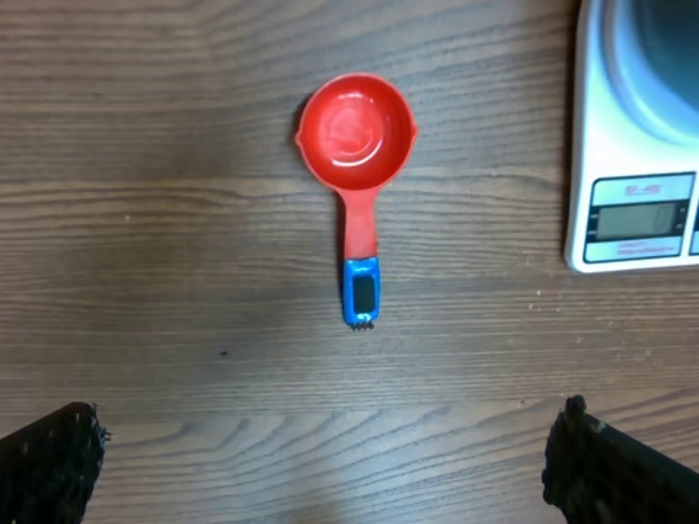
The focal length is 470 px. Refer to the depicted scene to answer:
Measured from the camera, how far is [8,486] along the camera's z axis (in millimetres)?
68

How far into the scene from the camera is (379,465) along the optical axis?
33.7cm

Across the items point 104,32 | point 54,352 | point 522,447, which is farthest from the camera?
point 522,447

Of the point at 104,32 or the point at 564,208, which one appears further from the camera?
the point at 564,208

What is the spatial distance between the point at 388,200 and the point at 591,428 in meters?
0.23

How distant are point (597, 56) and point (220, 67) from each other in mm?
219

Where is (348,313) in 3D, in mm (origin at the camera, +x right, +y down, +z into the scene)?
(-1, 33, 302)

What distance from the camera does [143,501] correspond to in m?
0.32

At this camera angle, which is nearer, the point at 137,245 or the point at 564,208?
the point at 137,245

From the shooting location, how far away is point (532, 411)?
1.126ft

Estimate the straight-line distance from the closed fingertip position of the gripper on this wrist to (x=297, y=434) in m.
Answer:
0.25

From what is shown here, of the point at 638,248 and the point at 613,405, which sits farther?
the point at 613,405

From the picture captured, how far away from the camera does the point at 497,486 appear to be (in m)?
0.35

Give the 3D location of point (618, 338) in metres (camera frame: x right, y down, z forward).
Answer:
(0.190, 0.054, 0.340)

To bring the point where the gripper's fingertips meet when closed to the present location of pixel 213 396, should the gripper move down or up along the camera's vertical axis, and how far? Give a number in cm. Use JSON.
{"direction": "down", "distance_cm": 5.6}

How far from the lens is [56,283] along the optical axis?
0.940 feet

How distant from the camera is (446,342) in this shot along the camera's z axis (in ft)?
1.07

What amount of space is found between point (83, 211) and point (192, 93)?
0.320 ft

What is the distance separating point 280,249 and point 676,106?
24.1cm

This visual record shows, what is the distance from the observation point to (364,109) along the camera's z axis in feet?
0.91

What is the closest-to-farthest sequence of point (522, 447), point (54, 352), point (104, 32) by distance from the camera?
point (104, 32)
point (54, 352)
point (522, 447)

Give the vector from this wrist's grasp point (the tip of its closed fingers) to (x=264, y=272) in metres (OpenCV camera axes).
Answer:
(-0.050, -0.027, 0.206)

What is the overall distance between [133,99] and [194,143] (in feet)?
0.14

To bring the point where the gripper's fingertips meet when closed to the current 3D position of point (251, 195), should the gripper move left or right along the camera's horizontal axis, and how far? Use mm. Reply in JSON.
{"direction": "left", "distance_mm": 56}

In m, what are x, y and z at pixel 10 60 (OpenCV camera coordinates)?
(-0.193, -0.115, 0.260)

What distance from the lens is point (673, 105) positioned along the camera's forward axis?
0.880 ft
